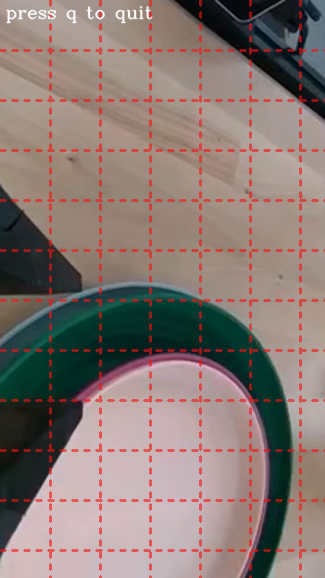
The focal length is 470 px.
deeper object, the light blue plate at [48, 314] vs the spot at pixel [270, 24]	the spot at pixel [270, 24]
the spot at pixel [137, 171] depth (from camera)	28.0 cm
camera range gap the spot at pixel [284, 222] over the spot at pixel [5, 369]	18.7 cm
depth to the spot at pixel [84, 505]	24.2 cm
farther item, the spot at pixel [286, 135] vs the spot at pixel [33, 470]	the spot at pixel [286, 135]
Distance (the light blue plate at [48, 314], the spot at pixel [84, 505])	10.4 cm
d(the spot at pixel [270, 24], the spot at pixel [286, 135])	7.9 cm
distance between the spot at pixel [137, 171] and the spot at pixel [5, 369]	14.5 cm
